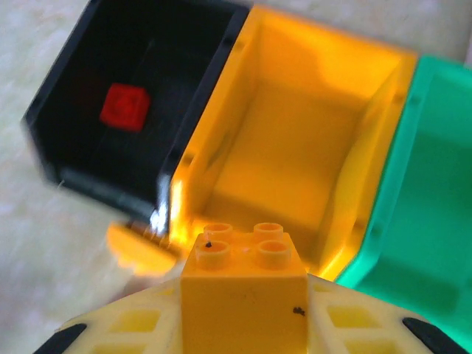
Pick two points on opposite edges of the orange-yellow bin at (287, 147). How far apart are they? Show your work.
True size ~ 12.0 cm
Opposite edges: (200, 119), (379, 174)
Size in pixels = sqrt((379 - 200)**2 + (174 - 119)**2) = 187 px
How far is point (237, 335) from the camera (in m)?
0.068
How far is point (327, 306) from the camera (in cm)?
6.9
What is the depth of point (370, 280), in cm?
23.4
